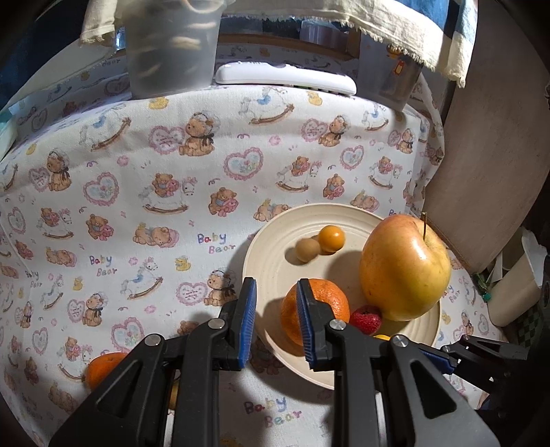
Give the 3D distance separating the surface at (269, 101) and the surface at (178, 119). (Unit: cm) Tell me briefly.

~7.4 cm

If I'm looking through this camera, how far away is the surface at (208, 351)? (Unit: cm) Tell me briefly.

6.3 cm.

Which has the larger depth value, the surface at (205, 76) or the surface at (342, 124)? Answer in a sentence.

The surface at (342, 124) is more distant.

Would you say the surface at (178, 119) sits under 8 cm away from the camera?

no

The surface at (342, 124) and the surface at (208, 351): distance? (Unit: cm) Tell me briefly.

Around 21.8 cm, point to point.

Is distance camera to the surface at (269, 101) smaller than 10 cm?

no

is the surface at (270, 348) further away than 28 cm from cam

no

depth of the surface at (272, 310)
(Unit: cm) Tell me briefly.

About 16.3 cm.

